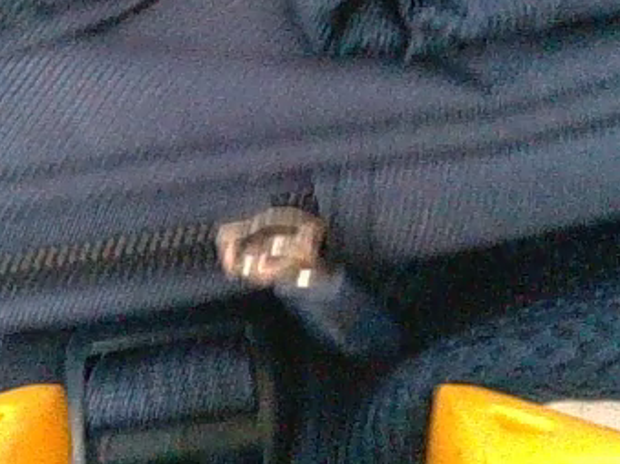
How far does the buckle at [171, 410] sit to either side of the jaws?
The lateral move that lines the hand up with the buckle at [171, 410] is 0.4 inches left.
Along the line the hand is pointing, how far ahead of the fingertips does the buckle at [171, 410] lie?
Along the tool axis, the buckle at [171, 410] sits beyond the tool tip by 0.3 inches.
